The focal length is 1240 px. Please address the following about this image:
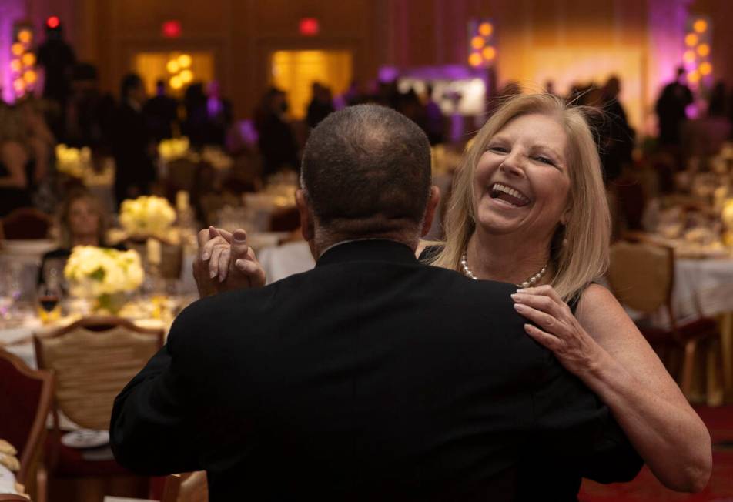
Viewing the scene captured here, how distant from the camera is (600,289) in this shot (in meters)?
2.05

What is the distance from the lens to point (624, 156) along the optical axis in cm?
961

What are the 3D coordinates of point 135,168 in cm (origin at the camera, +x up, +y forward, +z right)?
(77, 1152, -216)

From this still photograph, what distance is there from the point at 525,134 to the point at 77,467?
261 centimetres

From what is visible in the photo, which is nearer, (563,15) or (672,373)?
(672,373)

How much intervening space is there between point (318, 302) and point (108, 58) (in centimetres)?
2088

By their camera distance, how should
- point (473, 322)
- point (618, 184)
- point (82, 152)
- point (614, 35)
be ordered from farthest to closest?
point (614, 35) > point (82, 152) > point (618, 184) > point (473, 322)

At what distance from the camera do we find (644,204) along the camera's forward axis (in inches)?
393

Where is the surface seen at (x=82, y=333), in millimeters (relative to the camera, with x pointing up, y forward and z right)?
(-286, 4273, -984)

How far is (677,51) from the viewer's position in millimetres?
20844

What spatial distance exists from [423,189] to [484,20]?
19791 millimetres

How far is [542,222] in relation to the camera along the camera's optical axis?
220 cm

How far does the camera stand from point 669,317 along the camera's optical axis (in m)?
6.68

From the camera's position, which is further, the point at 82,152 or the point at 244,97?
the point at 244,97

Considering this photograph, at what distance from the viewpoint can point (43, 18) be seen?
20.5m

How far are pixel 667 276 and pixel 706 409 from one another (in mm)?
775

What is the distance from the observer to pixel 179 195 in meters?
10.2

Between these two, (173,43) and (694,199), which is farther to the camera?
(173,43)

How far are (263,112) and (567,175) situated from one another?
12.8 m

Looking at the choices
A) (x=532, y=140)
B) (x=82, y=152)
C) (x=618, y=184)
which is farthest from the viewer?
(x=82, y=152)

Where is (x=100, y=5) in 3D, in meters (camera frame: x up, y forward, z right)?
(4.27, 21.53, -4.63)

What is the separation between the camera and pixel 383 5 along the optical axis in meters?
21.2

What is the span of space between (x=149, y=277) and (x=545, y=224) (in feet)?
12.3
